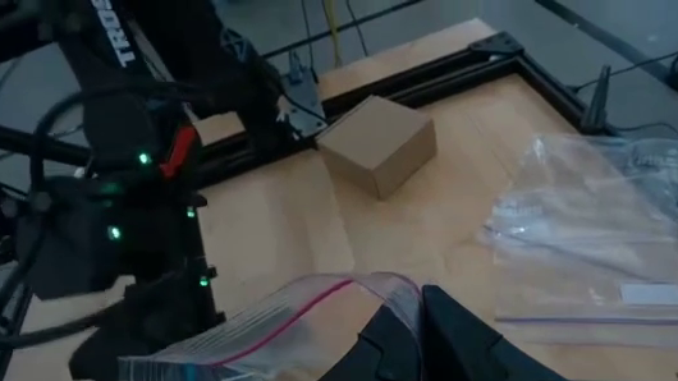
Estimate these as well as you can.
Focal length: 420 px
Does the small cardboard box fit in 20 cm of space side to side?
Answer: yep
